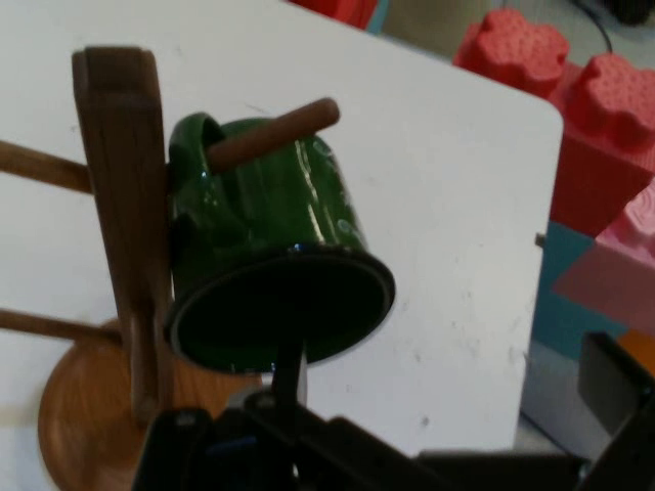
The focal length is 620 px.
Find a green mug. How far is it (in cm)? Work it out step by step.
Location: (271, 263)
Edges: (171, 242), (364, 244)
Size in the image = sqrt((364 - 171)^2 + (244 - 242)^2) = 193 px
Physical size ≈ 7.0 cm
Distance = focal length * physical size / size in the image = 620 * 7.0 / 193 = 22.5 cm
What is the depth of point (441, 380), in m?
0.491
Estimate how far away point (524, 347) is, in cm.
52.1
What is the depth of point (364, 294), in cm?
25.7
